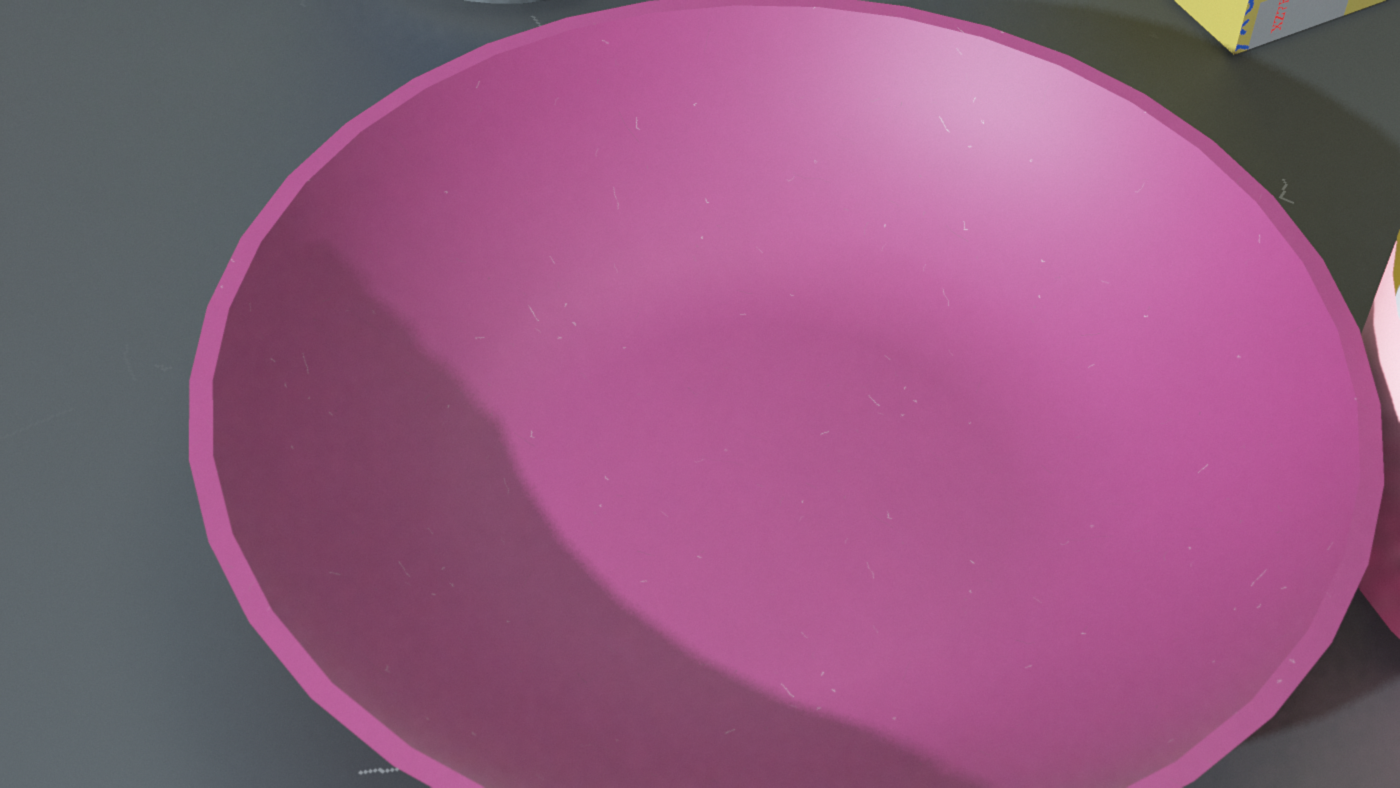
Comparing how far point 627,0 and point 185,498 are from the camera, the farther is point 627,0.
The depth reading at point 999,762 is 25.4 cm.
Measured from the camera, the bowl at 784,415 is 30.2 cm away.
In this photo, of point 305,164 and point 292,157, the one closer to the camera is point 305,164.
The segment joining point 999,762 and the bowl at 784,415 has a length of 6.9 cm.
